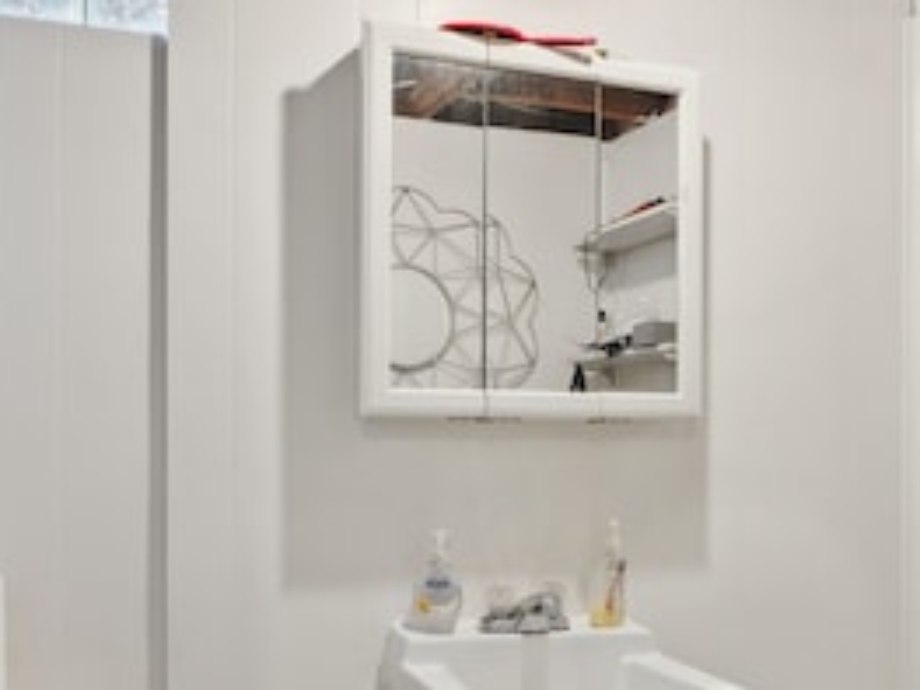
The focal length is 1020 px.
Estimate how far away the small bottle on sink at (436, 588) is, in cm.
173.4
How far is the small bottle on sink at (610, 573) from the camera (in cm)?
184.5
